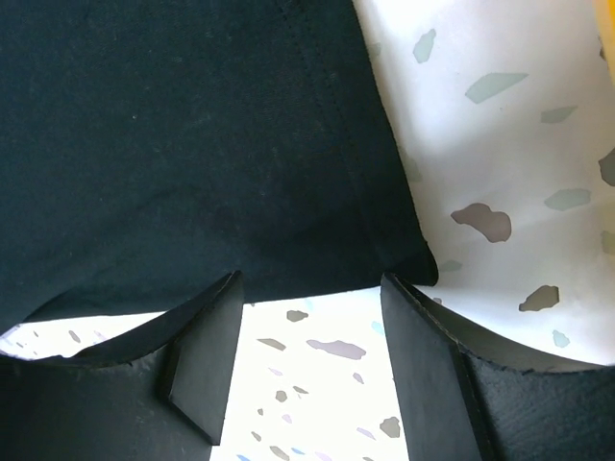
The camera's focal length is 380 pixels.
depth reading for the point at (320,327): 18.5 centimeters
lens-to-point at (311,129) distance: 12.9 centimeters
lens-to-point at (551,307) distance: 13.3 centimeters
